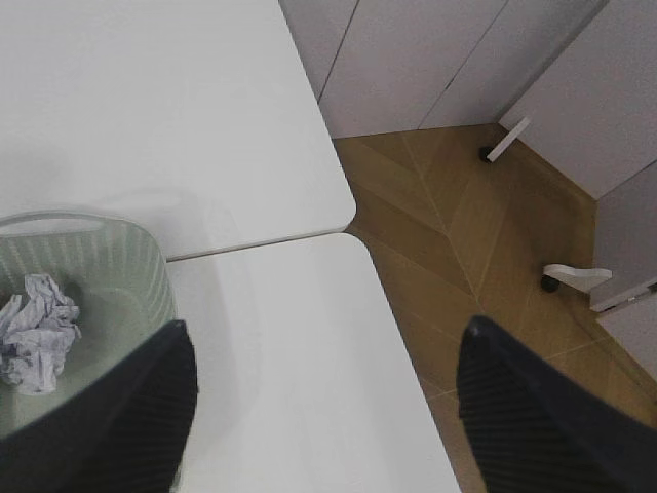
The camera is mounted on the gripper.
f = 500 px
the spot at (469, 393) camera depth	11 cm
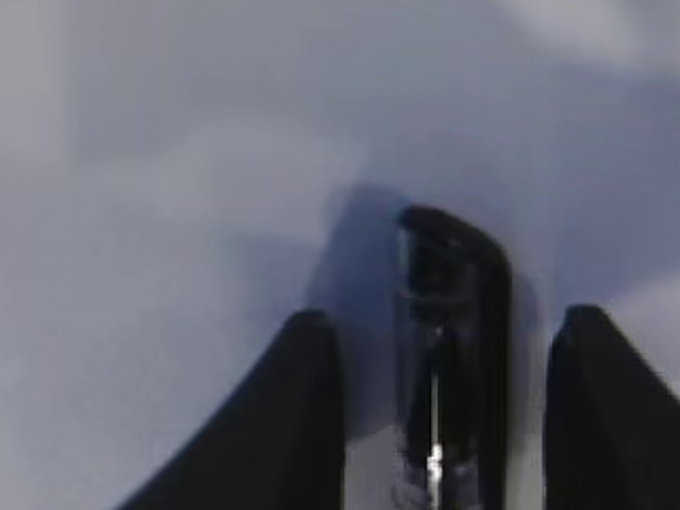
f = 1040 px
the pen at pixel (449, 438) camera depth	11 cm
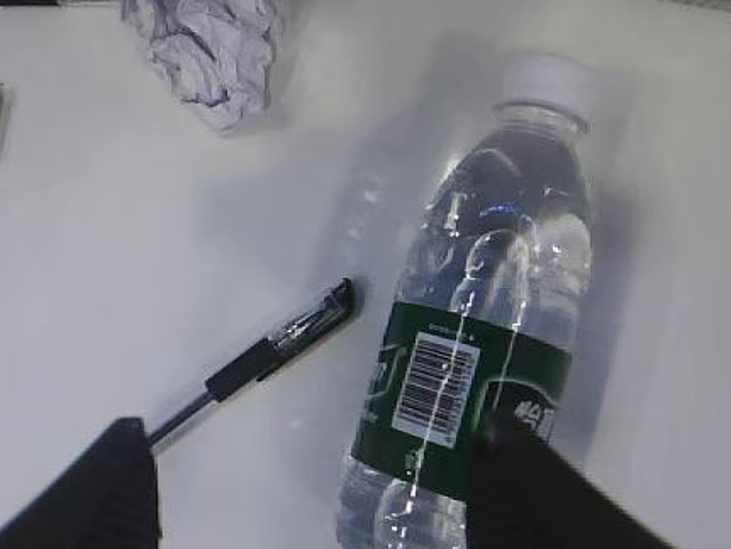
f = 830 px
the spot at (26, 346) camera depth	34 cm
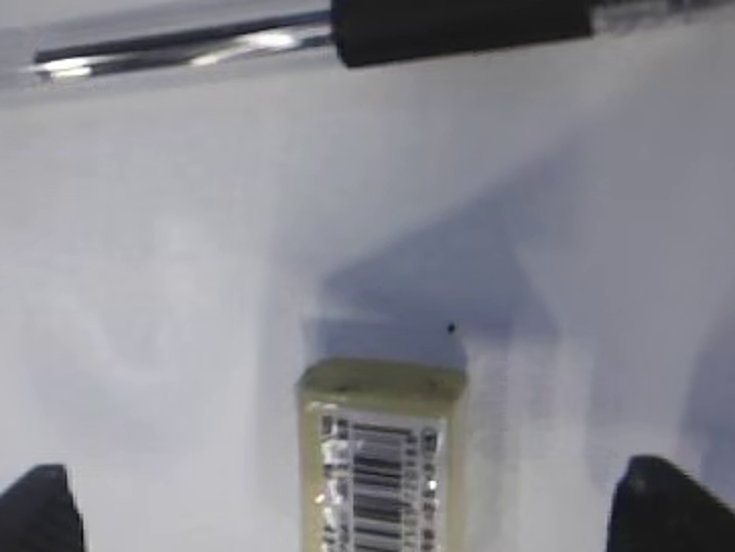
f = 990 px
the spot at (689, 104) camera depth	12 cm
